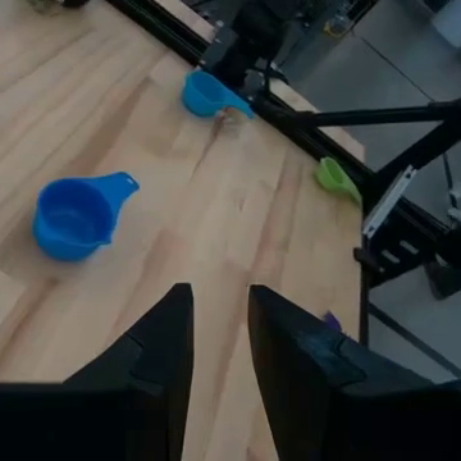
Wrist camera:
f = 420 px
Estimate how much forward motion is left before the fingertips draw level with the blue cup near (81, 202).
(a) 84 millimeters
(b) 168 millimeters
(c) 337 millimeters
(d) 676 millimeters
(c) 337 millimeters

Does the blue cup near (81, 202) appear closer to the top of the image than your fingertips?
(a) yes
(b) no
(a) yes

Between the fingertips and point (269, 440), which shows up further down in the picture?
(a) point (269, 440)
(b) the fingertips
(a) point (269, 440)

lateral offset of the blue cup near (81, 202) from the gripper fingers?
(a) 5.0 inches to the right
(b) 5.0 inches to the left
(b) 5.0 inches to the left

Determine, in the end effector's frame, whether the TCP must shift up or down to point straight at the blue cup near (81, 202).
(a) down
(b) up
(a) down

